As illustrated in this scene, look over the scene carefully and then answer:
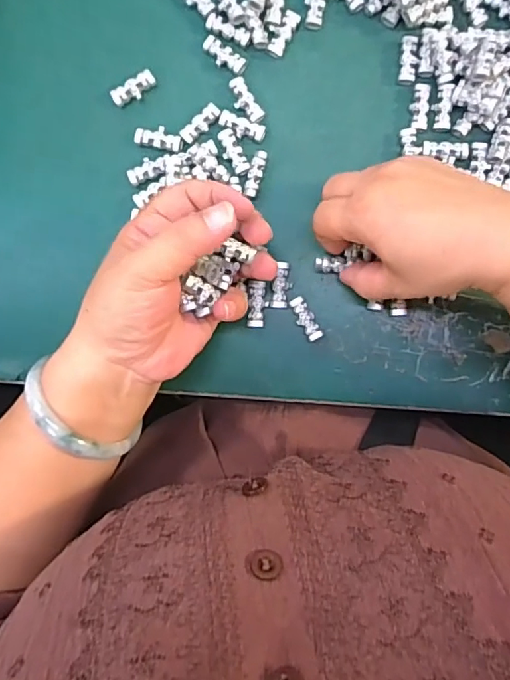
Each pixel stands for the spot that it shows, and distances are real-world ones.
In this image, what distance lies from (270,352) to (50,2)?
0.27 metres

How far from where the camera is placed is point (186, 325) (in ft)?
0.94

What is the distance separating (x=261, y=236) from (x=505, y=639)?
0.21 metres

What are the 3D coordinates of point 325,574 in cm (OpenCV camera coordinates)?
(3.0, 9.5, 20.8)

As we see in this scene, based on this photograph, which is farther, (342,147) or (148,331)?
(342,147)

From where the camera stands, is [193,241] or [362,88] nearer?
[193,241]

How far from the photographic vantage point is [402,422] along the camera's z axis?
342 mm

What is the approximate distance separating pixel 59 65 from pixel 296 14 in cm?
15.9

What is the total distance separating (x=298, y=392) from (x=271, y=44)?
22.8 centimetres

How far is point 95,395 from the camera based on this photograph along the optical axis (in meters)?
0.27

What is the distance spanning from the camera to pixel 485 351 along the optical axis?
32.0cm

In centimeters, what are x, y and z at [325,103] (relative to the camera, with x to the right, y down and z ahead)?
(4.7, -15.7, 32.5)

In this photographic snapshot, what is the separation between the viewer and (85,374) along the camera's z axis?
0.26 meters

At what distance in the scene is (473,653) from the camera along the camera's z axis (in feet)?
0.58

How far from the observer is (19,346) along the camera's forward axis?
343 millimetres

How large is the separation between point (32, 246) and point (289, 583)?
261mm

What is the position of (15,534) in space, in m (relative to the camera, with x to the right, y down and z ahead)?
(-0.122, 0.100, 0.281)

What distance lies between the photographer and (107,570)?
215mm

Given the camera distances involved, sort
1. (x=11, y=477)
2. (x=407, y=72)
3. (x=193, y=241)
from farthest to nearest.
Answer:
(x=407, y=72), (x=11, y=477), (x=193, y=241)

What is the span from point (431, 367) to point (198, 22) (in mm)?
273

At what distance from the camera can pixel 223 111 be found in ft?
1.07

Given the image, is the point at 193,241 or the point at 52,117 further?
the point at 52,117

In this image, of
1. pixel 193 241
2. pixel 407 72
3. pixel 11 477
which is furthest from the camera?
pixel 407 72
